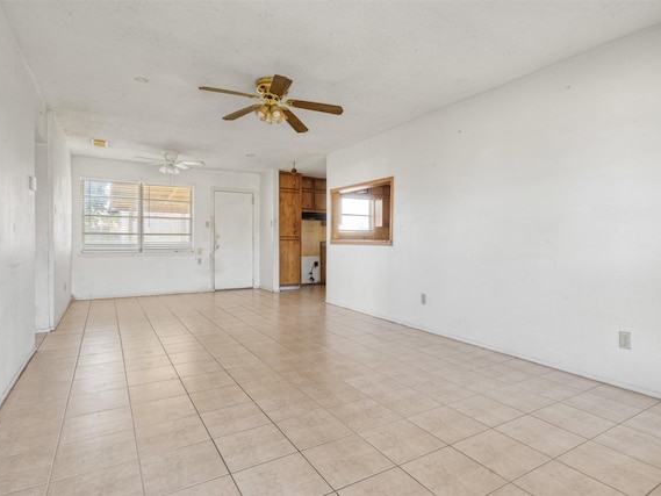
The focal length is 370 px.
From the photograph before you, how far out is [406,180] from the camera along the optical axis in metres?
4.79

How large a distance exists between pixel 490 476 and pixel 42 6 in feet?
12.6

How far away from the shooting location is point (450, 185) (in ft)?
13.7

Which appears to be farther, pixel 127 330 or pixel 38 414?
pixel 127 330

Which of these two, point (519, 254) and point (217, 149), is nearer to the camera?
point (519, 254)

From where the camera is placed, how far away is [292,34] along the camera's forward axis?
8.96 ft

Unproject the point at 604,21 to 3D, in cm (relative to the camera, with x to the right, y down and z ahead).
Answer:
(193, -159, 255)

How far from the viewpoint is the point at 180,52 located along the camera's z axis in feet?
9.86

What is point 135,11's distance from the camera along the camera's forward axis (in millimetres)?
2476

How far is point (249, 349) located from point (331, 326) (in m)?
1.27

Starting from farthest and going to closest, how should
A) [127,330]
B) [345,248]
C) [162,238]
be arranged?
[162,238] → [345,248] → [127,330]

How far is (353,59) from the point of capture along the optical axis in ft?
10.2

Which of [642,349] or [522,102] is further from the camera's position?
[522,102]

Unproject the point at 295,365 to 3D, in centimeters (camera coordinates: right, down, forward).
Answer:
(-31, 104, 327)

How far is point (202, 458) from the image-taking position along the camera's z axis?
1.89m

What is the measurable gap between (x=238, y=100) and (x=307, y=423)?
3.34m

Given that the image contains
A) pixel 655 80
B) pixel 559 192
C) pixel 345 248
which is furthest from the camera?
pixel 345 248

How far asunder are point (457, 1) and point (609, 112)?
1527mm

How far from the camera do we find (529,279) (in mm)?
3384

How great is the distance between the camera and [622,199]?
9.03ft

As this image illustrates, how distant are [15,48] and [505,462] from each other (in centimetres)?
434

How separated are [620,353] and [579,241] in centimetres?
91

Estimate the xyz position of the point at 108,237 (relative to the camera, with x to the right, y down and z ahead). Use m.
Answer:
(-4.18, -0.20, 6.97)
